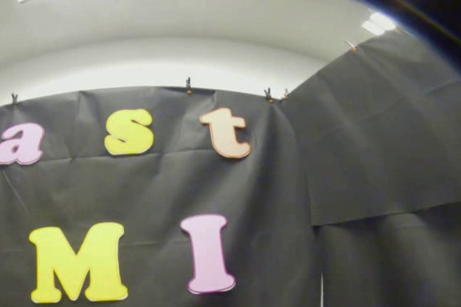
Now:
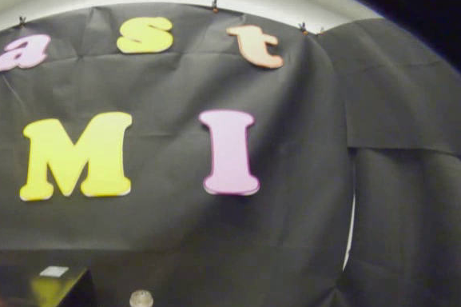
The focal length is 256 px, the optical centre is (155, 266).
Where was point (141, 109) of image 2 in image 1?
[130, 218]
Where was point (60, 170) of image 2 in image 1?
[65, 277]
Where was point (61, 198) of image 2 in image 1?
[69, 302]
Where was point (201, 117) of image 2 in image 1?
[182, 225]
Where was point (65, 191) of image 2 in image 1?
[72, 296]
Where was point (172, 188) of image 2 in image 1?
[162, 292]
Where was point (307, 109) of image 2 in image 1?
[274, 198]
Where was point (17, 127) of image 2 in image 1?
[23, 231]
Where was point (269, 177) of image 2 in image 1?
[245, 270]
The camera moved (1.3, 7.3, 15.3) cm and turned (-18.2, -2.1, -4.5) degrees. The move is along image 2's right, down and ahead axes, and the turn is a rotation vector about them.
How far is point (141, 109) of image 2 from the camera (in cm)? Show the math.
In image 1: (130, 218)
Lens distortion: too large to triangulate
Depth ≈ 62.6 cm
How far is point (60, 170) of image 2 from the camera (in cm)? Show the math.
In image 1: (65, 277)
Lens distortion: too large to triangulate
Depth ≈ 68.3 cm
